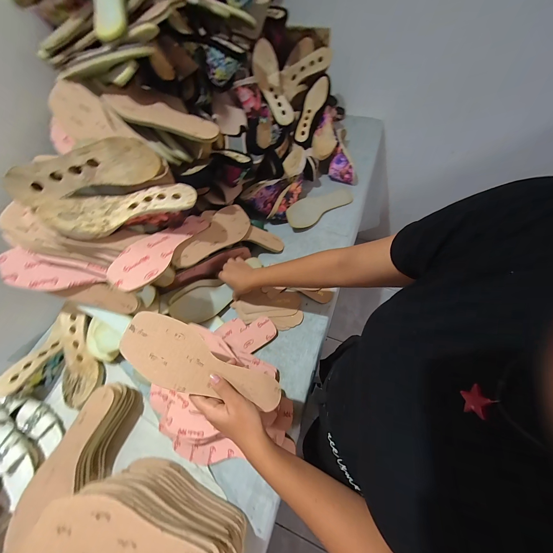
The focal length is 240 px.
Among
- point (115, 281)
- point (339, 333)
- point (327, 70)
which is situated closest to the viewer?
point (115, 281)

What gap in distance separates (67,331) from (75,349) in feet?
0.154

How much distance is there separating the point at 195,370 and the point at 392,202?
154.5 centimetres

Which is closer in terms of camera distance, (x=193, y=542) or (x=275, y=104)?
(x=193, y=542)

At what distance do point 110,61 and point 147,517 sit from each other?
72.1 cm

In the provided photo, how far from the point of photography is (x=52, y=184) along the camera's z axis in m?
0.410

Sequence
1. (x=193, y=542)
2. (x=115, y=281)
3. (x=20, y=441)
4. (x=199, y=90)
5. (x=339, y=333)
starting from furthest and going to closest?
(x=339, y=333)
(x=199, y=90)
(x=20, y=441)
(x=115, y=281)
(x=193, y=542)

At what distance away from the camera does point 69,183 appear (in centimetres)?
42.1

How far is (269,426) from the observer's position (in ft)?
1.499

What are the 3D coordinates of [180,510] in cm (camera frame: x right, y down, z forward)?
(-14.2, 34.4, 35.2)

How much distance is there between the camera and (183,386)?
0.323 m

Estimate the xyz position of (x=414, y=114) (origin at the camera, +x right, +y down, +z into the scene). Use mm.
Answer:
(614, -723, 1069)

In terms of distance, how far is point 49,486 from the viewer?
1.290 ft

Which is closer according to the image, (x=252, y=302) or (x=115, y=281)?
(x=115, y=281)

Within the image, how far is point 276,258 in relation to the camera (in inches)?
27.02

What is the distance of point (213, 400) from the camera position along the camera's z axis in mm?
326

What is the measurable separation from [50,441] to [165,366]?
0.419 metres

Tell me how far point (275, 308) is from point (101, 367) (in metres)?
0.435

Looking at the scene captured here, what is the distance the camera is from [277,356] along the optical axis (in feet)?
1.835

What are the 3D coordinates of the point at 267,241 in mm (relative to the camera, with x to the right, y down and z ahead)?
(-25, -96, 669)

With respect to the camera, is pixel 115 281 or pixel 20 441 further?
pixel 20 441

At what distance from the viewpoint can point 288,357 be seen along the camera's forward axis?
55.8 cm

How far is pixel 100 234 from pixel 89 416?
334 millimetres
